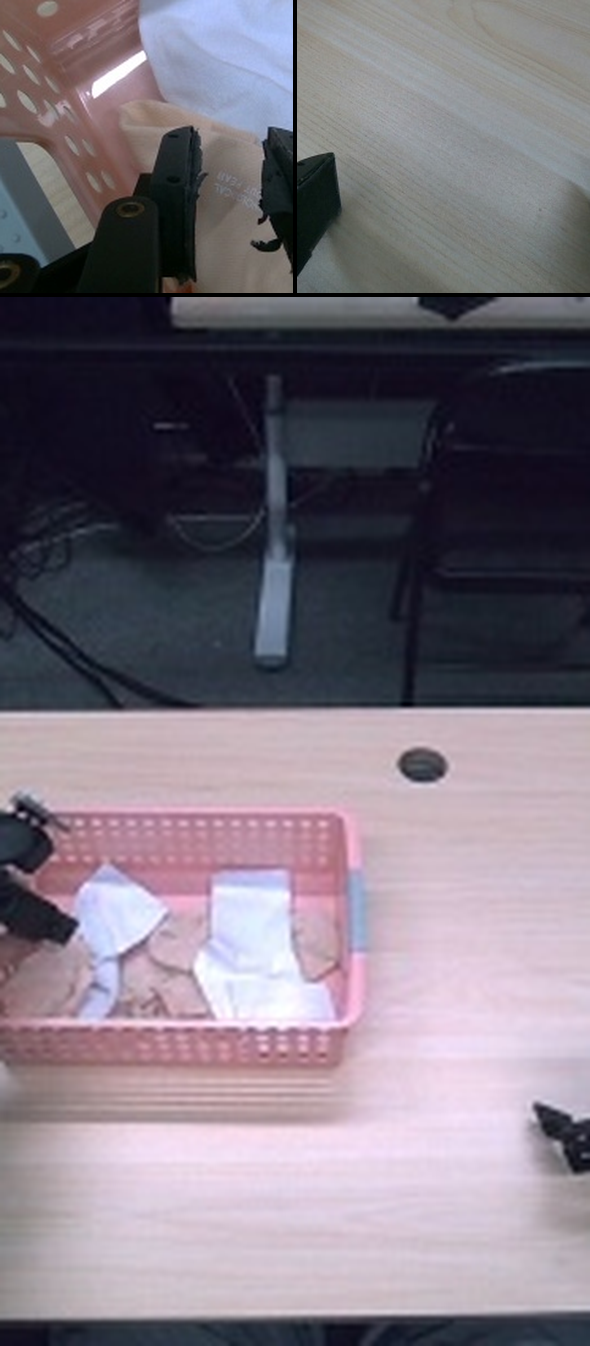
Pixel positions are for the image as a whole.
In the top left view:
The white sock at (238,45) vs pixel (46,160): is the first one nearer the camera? yes
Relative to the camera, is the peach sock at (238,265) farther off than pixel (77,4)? no
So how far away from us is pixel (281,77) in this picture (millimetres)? 131 millimetres
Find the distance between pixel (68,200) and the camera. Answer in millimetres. 166 millimetres
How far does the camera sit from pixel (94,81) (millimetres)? 165 millimetres
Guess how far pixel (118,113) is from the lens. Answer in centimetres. 16.2 centimetres
